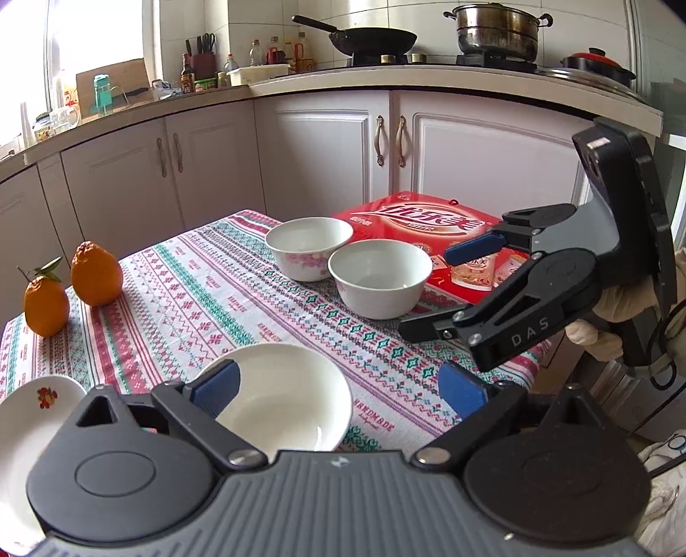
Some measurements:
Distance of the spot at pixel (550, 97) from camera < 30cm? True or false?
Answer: false
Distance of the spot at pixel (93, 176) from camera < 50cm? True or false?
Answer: false
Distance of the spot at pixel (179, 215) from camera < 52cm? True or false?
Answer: false
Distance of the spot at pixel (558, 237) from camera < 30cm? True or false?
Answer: true
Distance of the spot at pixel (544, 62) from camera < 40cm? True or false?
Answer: false
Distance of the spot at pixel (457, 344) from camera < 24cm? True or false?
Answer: false
